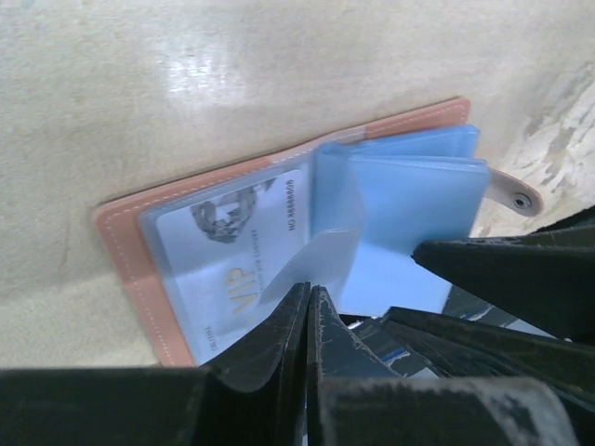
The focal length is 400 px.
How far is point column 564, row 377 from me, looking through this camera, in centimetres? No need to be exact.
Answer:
Point column 564, row 377 sits about 10 cm away.
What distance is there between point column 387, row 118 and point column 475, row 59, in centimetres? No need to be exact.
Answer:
I get 5 cm.
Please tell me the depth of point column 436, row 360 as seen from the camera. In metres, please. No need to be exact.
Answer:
I'd estimate 0.14 m.
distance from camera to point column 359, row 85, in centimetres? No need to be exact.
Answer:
15 cm from the camera.
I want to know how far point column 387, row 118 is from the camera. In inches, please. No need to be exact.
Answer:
Looks like 6 in.
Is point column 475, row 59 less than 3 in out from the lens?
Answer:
Nope
